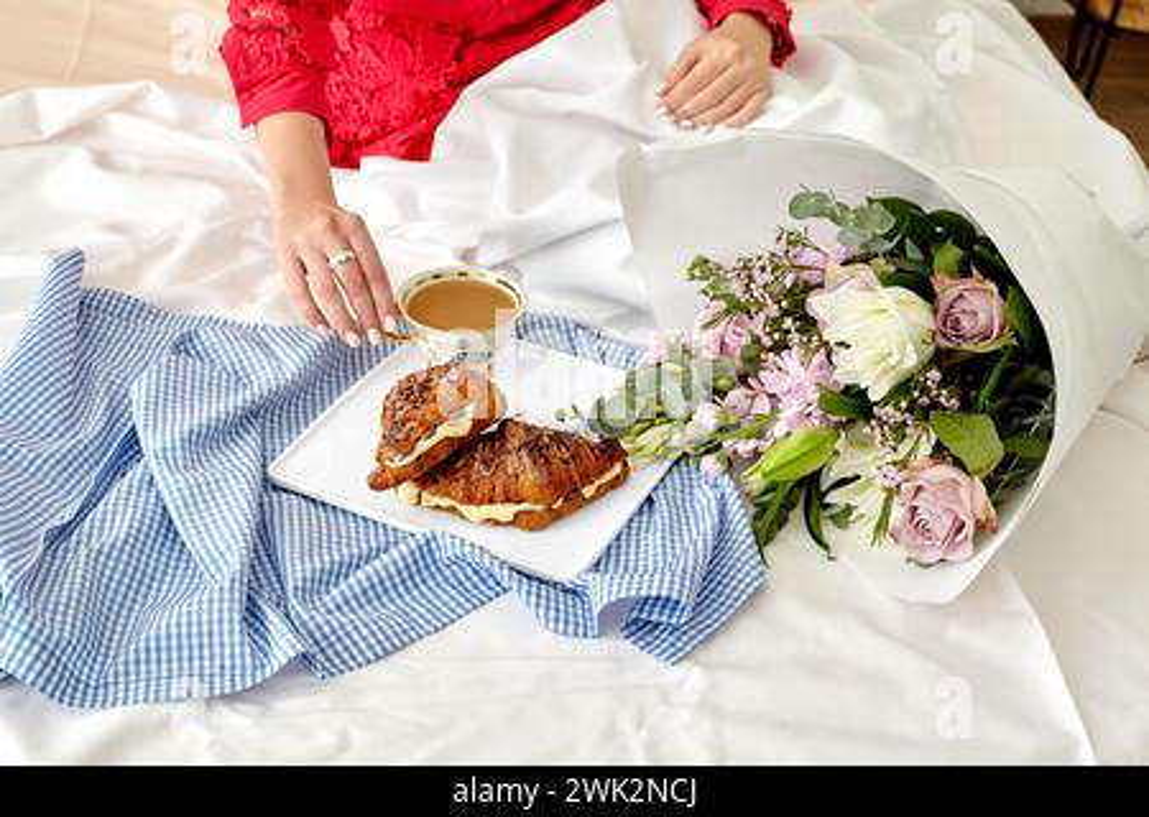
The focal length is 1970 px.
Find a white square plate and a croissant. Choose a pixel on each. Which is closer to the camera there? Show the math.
White square plate: at (529, 397), depth ≈ 145.3 cm
Croissant: at (522, 476), depth ≈ 130.9 cm
Compare the depths: 130.9 < 145.3
Answer: croissant
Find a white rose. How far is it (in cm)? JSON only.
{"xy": [874, 333], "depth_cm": 130.7}
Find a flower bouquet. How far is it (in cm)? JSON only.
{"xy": [833, 315], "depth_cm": 133.6}
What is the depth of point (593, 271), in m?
1.556
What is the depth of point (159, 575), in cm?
128.3
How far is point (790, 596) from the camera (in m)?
1.310
